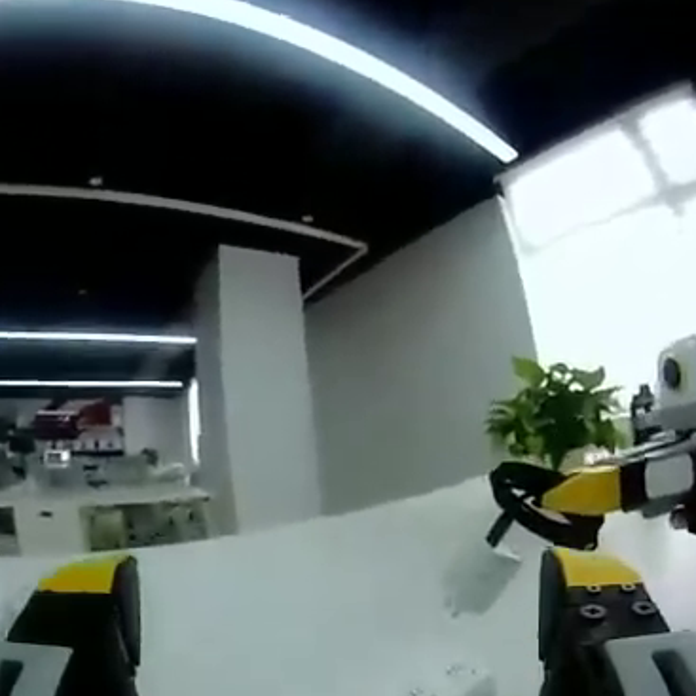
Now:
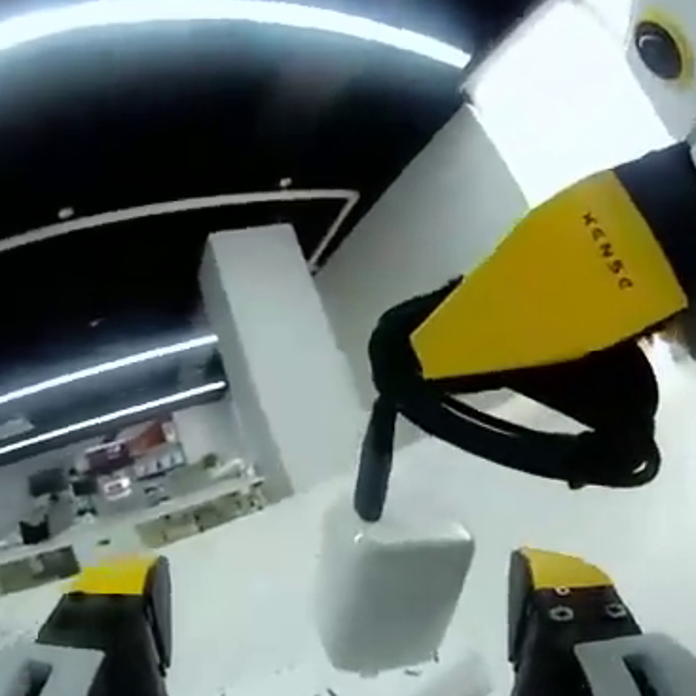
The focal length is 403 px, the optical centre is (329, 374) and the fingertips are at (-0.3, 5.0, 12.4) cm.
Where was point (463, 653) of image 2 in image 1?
[469, 675]
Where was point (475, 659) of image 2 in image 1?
[481, 678]
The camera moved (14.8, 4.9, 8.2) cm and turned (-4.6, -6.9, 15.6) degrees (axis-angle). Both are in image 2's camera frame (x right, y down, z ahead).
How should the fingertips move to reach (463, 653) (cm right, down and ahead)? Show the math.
Match in image 1: (469, 675)
Lens distortion: too large to triangulate
Depth: about 14.5 cm
Right of the camera: about 6.1 cm
Down from the camera: about 12.8 cm
Offset = (right, down, depth) - fingertips = (6.1, 12.8, 14.5) - (-0.3, 5.0, 12.4) = (6.4, 7.8, 2.1) cm
If I closed now, would that point be between the fingertips? no
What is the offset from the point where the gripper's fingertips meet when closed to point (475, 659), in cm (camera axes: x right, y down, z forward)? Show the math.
Match in image 1: (481, 678)
Lens distortion: too large to triangulate
Depth: about 14.6 cm
Right of the camera: about 6.8 cm
Down from the camera: about 13.4 cm
Offset = (right, down, depth) - fingertips = (6.8, 13.4, 14.6) - (-0.3, 5.0, 12.4) = (7.1, 8.4, 2.2) cm
If I closed now, would that point be between the fingertips? no
